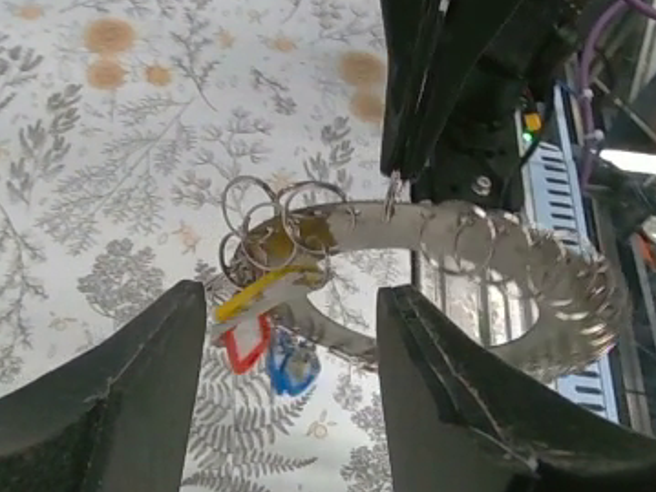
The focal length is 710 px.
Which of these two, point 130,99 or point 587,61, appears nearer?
point 130,99

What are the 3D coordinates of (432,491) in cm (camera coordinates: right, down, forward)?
(1.4, 3.3, 9.9)

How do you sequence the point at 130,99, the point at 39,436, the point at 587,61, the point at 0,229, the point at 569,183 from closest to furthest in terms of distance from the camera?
the point at 39,436 → the point at 0,229 → the point at 130,99 → the point at 569,183 → the point at 587,61

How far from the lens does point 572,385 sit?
1.543 feet

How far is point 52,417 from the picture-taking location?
7.7 cm

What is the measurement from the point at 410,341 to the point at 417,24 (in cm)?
7.8

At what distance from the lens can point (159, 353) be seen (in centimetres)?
10.8

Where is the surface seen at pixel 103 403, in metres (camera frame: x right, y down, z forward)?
(-0.026, 0.018, 0.082)

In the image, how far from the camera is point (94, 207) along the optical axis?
46.9 centimetres

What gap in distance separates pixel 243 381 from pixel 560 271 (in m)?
0.27

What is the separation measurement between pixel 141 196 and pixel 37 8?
20.0cm

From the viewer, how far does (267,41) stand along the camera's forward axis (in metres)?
0.57

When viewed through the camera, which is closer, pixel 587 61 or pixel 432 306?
pixel 432 306

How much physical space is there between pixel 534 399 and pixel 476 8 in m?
0.10

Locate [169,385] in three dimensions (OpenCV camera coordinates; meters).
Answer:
(-0.026, 0.023, 0.116)

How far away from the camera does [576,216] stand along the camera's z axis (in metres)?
0.54

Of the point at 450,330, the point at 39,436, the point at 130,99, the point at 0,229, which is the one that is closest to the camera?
the point at 39,436

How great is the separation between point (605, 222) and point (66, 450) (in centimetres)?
53.3

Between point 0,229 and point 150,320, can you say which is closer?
point 150,320

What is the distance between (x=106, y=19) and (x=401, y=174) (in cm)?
44.1

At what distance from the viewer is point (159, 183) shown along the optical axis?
48.8 cm

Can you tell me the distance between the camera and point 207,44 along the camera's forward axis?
560 millimetres

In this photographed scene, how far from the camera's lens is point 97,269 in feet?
1.47
